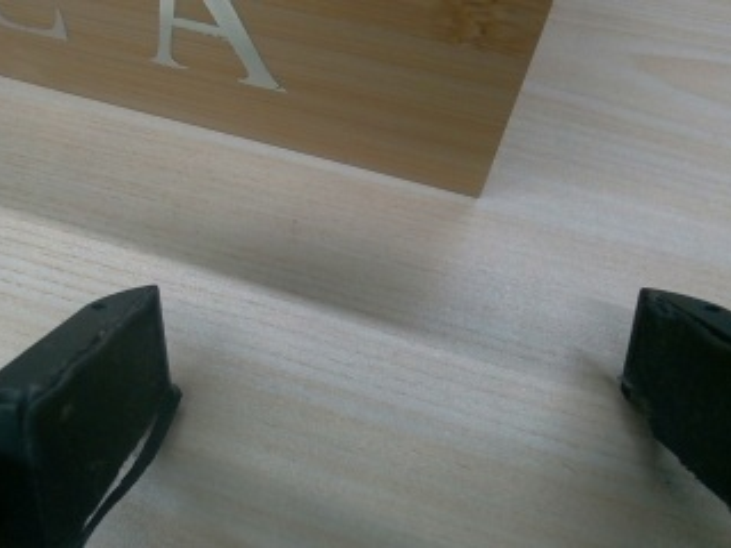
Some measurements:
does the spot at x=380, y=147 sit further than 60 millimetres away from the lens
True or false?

True

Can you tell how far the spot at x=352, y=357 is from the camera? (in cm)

About 10.2 centimetres

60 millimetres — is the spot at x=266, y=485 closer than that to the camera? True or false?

False

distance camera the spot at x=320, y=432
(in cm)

About 9.5 centimetres

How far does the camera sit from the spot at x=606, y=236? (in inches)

About 4.7 inches

